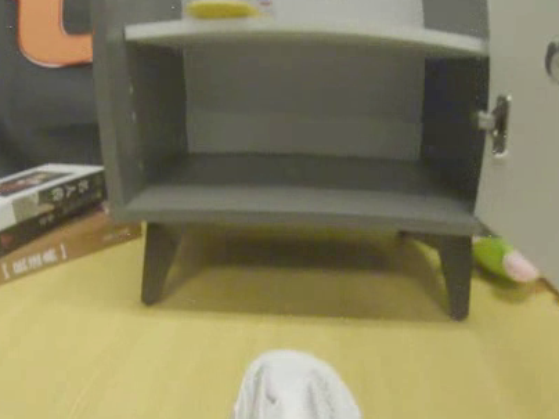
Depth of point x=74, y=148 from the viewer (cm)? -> Maybe 90.6 cm.
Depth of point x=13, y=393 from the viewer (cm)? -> Maybe 30.6 cm.
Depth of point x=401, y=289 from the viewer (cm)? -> Maybe 54.3 cm.
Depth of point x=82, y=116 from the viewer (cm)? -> Maybe 88.8 cm.
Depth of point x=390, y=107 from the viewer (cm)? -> Maybe 65.1 cm.
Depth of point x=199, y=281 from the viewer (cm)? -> Maybe 54.0 cm.
